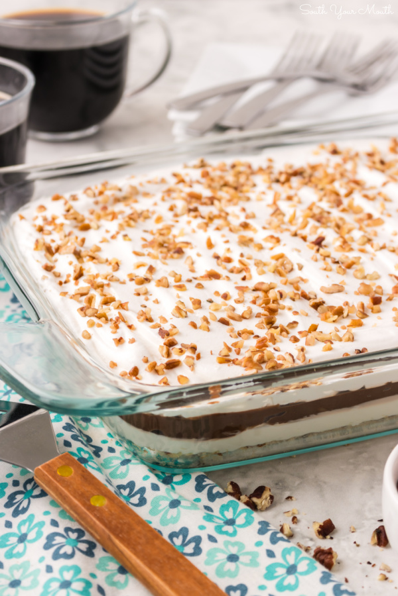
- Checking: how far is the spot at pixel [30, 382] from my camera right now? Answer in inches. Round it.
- The spot at pixel [30, 382] sits about 16 inches away.
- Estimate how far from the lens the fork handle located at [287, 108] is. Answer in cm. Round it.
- Approximately 66 centimeters.
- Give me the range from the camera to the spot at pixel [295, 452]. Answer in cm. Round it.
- Roughly 45 centimeters.
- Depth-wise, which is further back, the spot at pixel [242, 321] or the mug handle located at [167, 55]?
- It would be the mug handle located at [167, 55].
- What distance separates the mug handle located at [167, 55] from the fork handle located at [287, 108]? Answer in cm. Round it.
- ~9 centimeters
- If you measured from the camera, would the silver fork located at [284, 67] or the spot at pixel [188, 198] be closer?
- That's the spot at pixel [188, 198].
